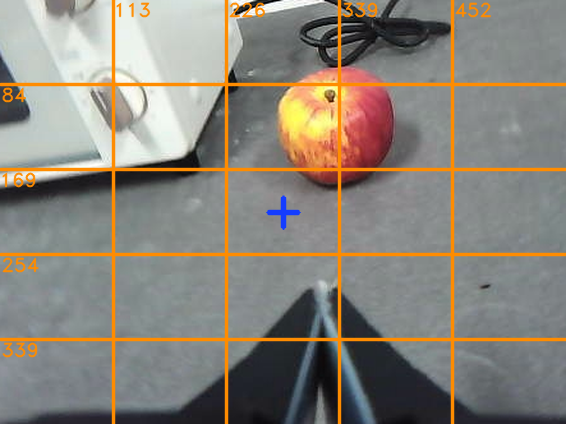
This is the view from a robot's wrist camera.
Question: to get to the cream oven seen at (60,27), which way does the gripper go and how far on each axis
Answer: Left: 15.9 cm, then up: 3.8 cm, then forward: 24.8 cm.

